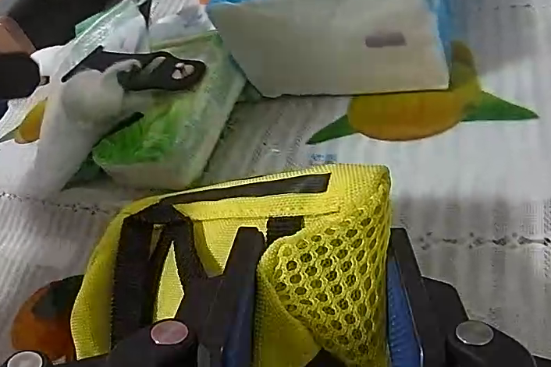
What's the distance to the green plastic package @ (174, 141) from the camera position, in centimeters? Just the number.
18.3
